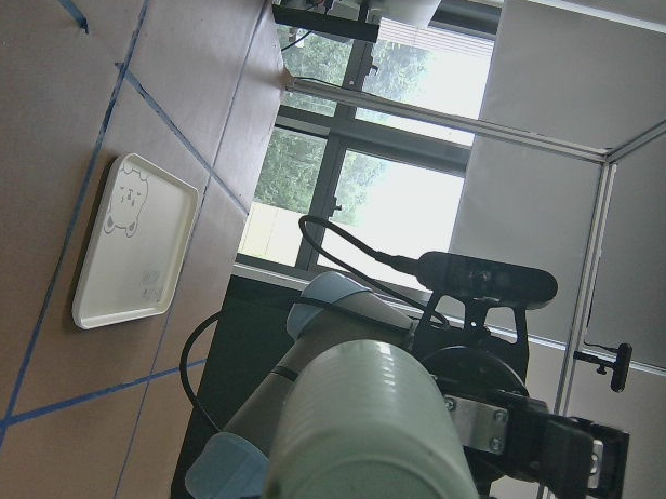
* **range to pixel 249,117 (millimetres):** 1122
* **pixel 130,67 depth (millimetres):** 577
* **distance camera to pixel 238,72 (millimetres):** 976
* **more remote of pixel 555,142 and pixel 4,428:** pixel 555,142
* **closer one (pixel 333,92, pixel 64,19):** pixel 64,19
